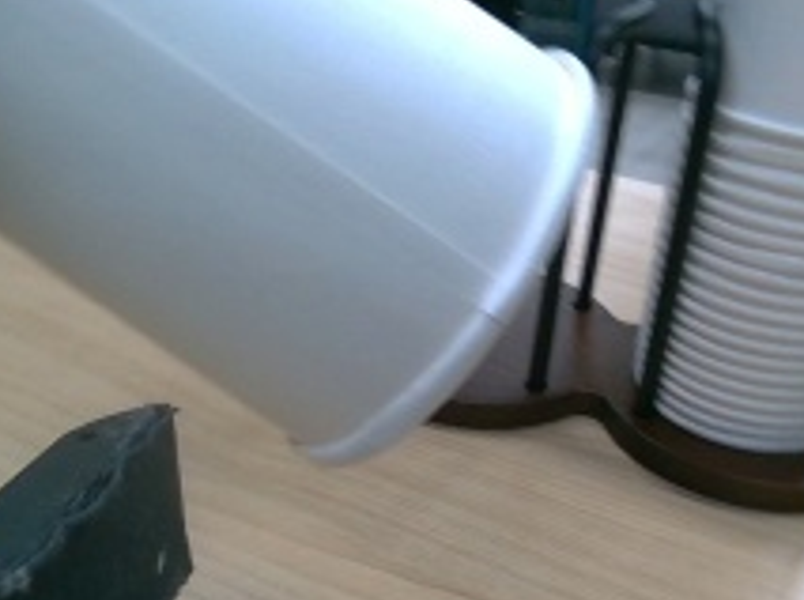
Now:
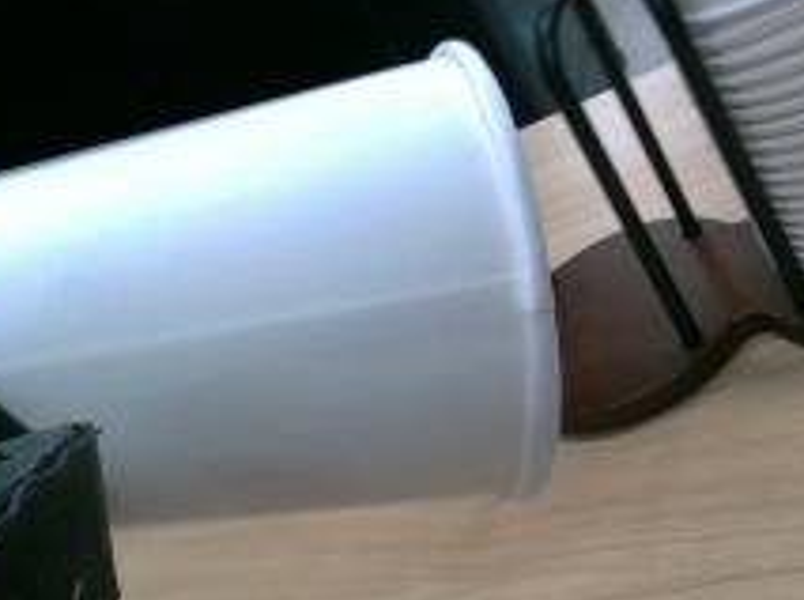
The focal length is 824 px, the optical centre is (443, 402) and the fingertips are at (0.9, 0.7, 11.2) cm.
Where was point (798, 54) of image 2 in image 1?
[777, 196]
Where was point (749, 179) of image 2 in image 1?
[673, 278]
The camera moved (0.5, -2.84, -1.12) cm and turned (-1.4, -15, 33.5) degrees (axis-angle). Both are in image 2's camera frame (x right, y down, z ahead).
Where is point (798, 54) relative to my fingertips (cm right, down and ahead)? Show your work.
Same point in image 1: (777, 196)
Lens distortion: small
With the camera's turn undone = (777, 196) rotated by (1.4, 15, -33.5) degrees = (842, -91)
Shift in y = -91 − 54 = -145 px
Pixels from centre = -91 − 402 = -493 px
Depth = (focal length × move down − pixels from centre × move ahead) ÷ shift = (824 × (-2.84) − (-493) × (-1.12)) ÷ (-145) = (-2340.16 − 552.16) ÷ (-145) = -2892.32 ÷ (-145) = 19.9 cm
Right of the camera = (x − centre x) × depth ÷ focal length = (798 − 443) × 19.9 ÷ 824 = 8.6 cm
Down from the camera = (y − centre y) × depth ÷ focal length = (54 − 402) × 19.9 ÷ 824 = -8.4 cm
From the fingertips = (right, down, depth) − fingertips = (8.6, -8.4, 19.9) − (0.9, 0.7, 11.2) = (7.7, -9.1, 8.7) cm
Would closing now pinch that exact spot? no
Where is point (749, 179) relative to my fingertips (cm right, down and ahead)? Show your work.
Same point in image 1: (673, 278)
Lens distortion: small
With the camera's turn undone = (673, 278) rotated by (1.4, 15, -33.5) degrees = (788, 61)
Shift in y = 61 − 179 = -118 px
Pixels from centre = 61 − 402 = -341 px
Depth = (focal length × move down − pixels from centre × move ahead) ÷ shift = (824 × (-2.84) − (-341) × (-1.12)) ÷ (-118) = (-2340.16 − 381.92) ÷ (-118) = -2722.08 ÷ (-118) = 23.1 cm
Right of the camera = (x − centre x) × depth ÷ focal length = (749 − 443) × 23.1 ÷ 824 = 8.6 cm
Down from the camera = (y − centre y) × depth ÷ focal length = (179 − 402) × 23.1 ÷ 824 = -6.3 cm
From the fingertips = (right, down, depth) − fingertips = (8.6, -6.3, 23.1) − (0.9, 0.7, 11.2) = (7.7, -7.0, 11.9) cm
Would closing now pinch that exact spot? no
